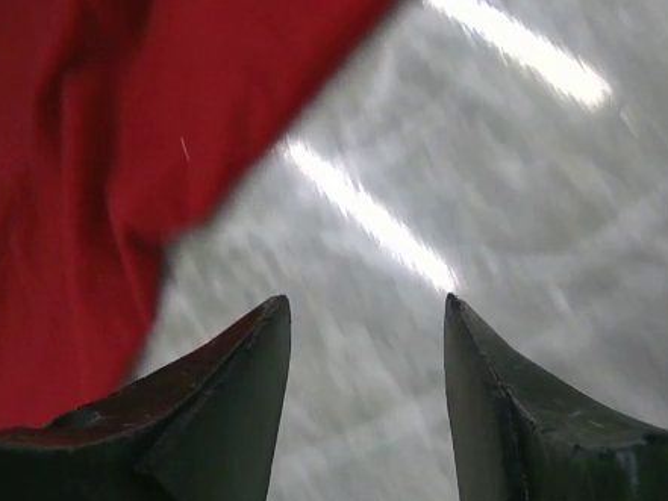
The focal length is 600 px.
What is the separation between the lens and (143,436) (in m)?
0.069

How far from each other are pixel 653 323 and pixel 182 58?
0.782 ft

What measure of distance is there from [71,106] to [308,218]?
159mm

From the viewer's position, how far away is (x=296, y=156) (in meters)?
0.269

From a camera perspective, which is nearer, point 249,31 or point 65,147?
point 249,31

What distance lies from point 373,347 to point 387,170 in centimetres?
7.6

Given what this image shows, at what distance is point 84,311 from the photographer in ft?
1.144

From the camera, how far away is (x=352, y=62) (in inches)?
9.82

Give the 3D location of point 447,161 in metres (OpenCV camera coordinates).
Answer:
(0.045, -0.035, 0.231)

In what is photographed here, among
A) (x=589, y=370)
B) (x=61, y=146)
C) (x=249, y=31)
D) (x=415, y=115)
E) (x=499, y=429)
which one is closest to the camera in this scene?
(x=499, y=429)

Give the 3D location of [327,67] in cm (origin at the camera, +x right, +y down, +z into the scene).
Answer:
(-0.2, -7.8, 25.3)

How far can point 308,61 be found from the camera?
253 mm

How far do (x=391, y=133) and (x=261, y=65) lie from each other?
69 mm

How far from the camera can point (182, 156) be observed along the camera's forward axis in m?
0.300

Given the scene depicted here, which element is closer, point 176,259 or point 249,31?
point 249,31

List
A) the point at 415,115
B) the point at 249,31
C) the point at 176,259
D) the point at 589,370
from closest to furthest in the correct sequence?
the point at 589,370 < the point at 415,115 < the point at 249,31 < the point at 176,259

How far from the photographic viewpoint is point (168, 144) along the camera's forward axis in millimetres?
305

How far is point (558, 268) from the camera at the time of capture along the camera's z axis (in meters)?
0.213

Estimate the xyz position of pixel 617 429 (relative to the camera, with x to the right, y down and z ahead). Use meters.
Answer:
(0.033, 0.021, 0.067)

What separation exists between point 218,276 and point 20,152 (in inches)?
6.56

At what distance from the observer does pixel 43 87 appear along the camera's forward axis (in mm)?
341

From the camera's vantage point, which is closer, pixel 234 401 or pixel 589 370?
pixel 234 401

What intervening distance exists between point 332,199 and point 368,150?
27 millimetres
